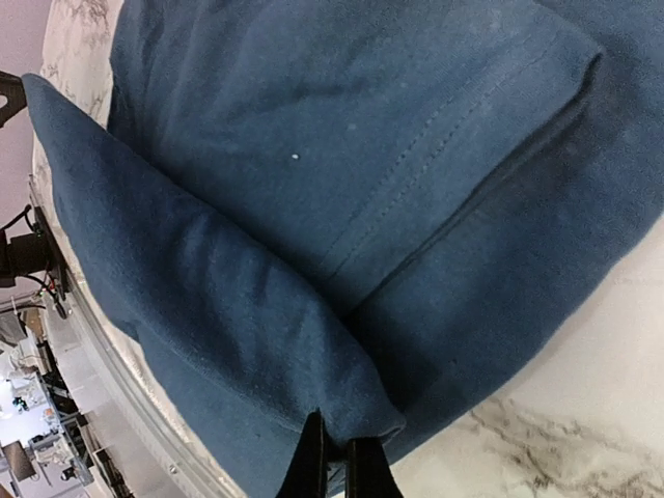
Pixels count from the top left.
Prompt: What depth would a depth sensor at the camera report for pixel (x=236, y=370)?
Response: 11.9 cm

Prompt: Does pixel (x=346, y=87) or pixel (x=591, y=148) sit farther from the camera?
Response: Pixel (x=346, y=87)

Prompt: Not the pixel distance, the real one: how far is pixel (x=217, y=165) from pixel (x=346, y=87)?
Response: 6.8 cm

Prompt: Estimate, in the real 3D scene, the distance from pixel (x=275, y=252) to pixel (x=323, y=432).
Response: 6.9 cm

